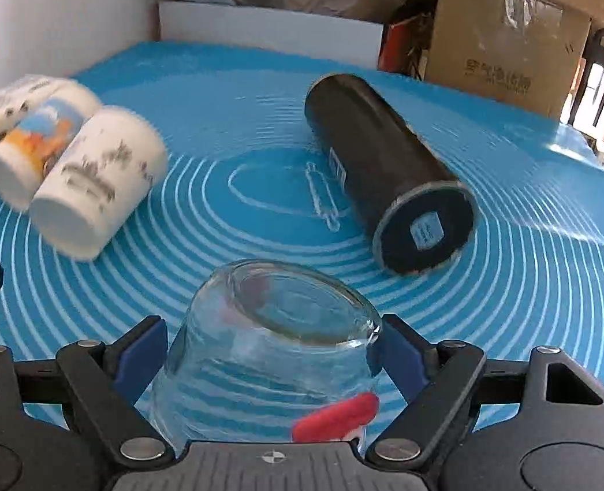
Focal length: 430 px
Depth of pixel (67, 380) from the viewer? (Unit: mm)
approx. 74 mm
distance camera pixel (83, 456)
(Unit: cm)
approx. 5.2 cm
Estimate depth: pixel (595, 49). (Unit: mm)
approx. 523 mm
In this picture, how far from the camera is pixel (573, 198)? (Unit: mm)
approx. 359 mm
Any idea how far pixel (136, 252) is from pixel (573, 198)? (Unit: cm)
approx. 38.3 cm
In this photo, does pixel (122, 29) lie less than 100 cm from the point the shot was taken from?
yes
